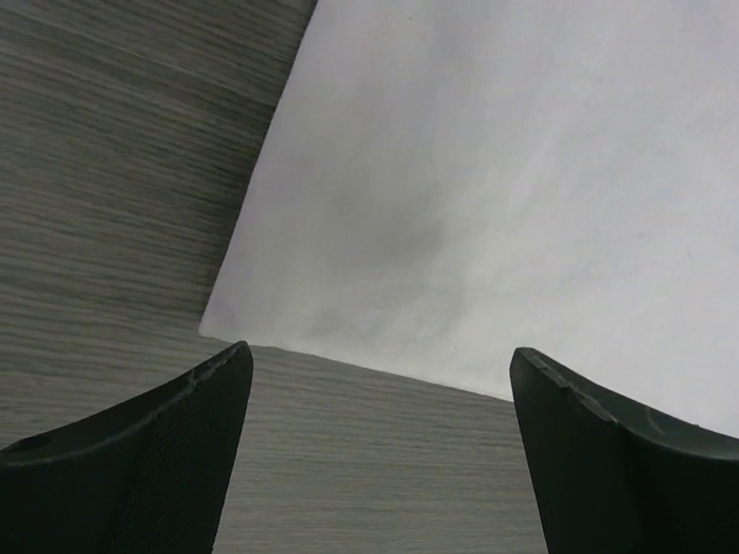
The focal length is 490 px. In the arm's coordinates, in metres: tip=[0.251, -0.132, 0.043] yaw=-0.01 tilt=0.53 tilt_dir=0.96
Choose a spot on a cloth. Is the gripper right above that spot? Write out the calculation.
Cloth: at (489, 178)
Where the gripper would land: (357, 311)
Offset right in the image ≈ 0.048 m
Offset up in the image ≈ 0.046 m
Image right, in the arm's axes = (cos(yaw), sin(yaw)) = (cos(-0.01), sin(-0.01)) = (1.000, -0.010)
Image up, in the arm's axes = (-sin(yaw), cos(yaw)) = (0.010, 1.000)
Move = offset right * image right + offset up * image up = 0.048 * (1.000, -0.010) + 0.046 * (0.010, 1.000) = (0.048, 0.046) m
New position = tip + move = (0.251, -0.132) + (0.048, 0.046) = (0.299, -0.086) m
Distance to move = sqrt(0.048^2 + 0.046^2) = 0.066 m
Lined up (within 0.02 m)? 0.066 >= 0.02, so no
